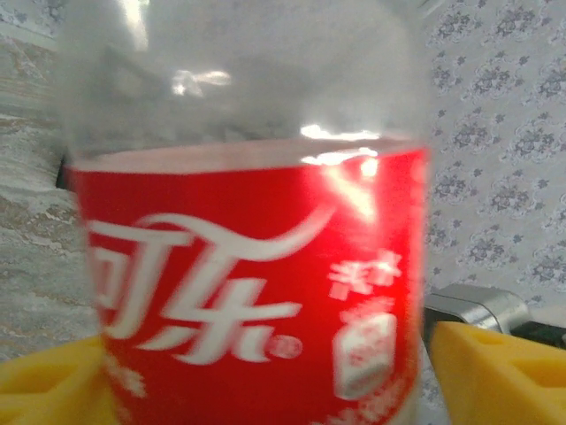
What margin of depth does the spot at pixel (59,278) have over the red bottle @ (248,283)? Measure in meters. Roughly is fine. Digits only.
0.24
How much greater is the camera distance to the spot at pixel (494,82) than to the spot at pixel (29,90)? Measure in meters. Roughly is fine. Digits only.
0.18
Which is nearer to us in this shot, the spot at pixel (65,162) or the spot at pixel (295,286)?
spot at pixel (295,286)
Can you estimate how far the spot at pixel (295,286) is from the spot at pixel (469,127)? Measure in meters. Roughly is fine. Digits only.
0.59
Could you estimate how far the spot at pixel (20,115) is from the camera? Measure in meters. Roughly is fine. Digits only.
0.33
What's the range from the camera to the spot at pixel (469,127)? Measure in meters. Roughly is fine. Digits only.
0.55
